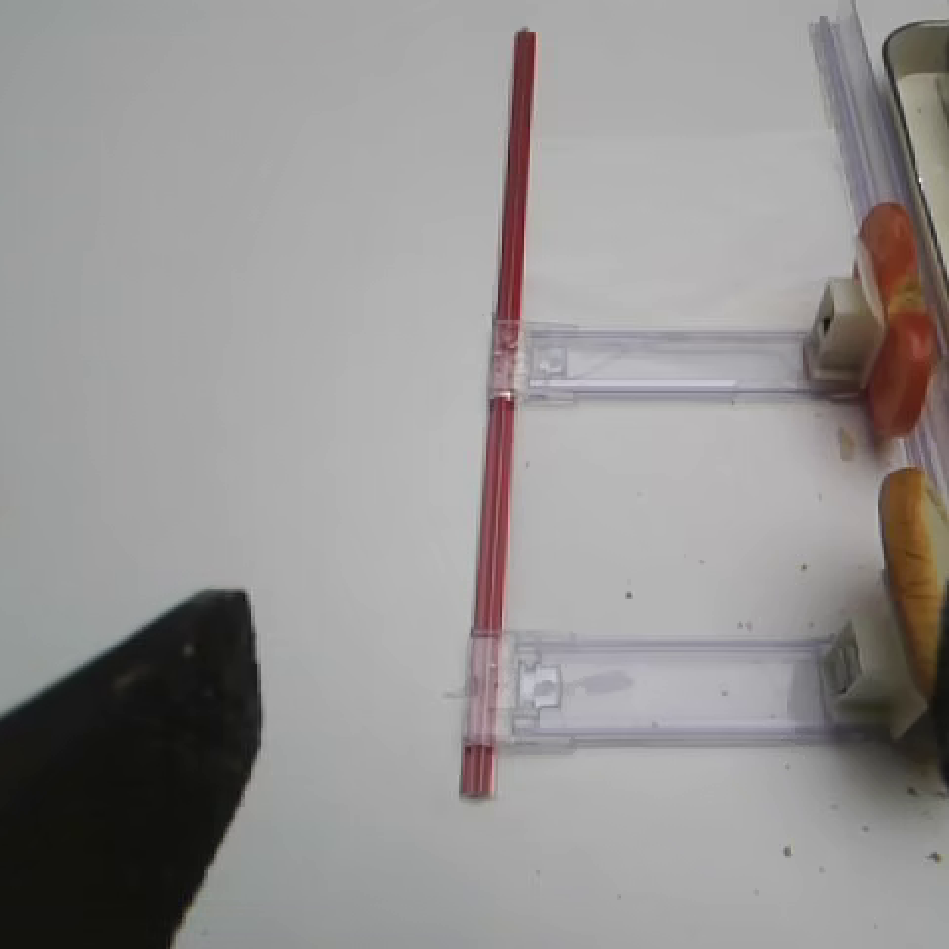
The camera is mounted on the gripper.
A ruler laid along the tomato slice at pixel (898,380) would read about 1.8 inches.
